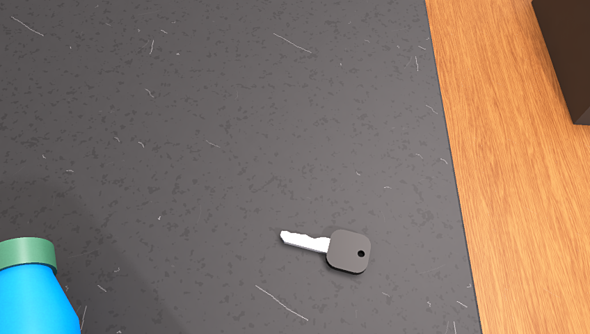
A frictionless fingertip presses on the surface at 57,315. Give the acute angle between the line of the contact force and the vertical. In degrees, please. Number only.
54
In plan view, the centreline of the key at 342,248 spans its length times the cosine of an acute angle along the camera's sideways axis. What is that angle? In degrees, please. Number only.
14
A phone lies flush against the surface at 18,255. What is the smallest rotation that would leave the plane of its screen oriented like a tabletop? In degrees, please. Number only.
18
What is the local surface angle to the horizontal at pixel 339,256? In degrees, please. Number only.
0
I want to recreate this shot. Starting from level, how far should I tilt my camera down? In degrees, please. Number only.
58
